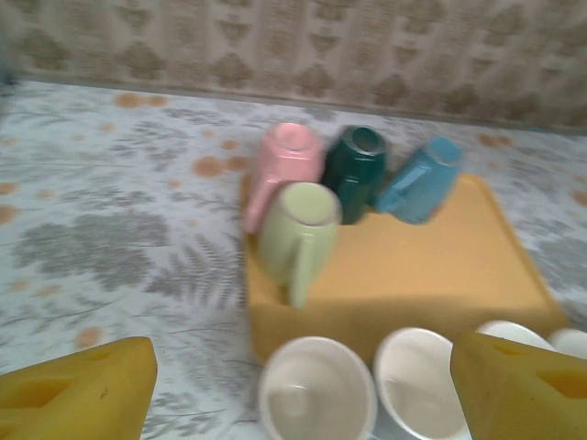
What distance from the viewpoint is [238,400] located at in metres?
0.328

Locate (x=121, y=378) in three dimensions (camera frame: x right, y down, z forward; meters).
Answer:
(-0.038, 0.035, 0.078)

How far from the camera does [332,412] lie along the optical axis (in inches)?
12.34

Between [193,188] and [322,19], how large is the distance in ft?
1.056

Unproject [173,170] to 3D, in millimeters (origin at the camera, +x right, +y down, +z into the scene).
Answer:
(-164, -68, 477)

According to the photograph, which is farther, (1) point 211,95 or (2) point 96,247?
(1) point 211,95

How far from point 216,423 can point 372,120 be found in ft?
1.678

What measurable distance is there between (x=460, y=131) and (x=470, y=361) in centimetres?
65.4

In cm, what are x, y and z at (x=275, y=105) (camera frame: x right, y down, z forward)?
(-3.5, -19.2, 59.9)

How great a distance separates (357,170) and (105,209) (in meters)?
0.299

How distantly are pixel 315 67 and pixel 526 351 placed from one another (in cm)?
59.5

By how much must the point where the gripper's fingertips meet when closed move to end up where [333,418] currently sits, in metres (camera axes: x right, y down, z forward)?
(0.030, 0.137, 0.214)

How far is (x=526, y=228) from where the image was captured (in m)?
0.531

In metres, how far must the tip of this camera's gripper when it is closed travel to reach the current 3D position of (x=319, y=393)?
0.275

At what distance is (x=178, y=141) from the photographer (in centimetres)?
51.0

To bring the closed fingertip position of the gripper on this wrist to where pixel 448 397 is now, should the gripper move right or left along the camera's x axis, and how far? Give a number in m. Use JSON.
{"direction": "right", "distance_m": 0.123}

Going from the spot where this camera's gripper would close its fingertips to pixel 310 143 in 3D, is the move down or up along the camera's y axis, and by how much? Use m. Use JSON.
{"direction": "up", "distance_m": 0.117}

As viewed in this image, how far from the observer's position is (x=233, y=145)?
525 mm

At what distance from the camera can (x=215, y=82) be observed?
605 mm

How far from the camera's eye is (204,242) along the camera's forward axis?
1.379 feet

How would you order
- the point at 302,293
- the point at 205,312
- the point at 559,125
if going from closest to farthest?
the point at 302,293 < the point at 205,312 < the point at 559,125

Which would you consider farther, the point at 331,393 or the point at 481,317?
the point at 481,317

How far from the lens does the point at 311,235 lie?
0.332 meters

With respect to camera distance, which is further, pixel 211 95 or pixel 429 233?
pixel 211 95

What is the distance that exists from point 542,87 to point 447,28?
0.830 ft

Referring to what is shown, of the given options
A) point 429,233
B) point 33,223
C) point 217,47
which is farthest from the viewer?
point 217,47

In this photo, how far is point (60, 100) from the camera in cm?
51.7
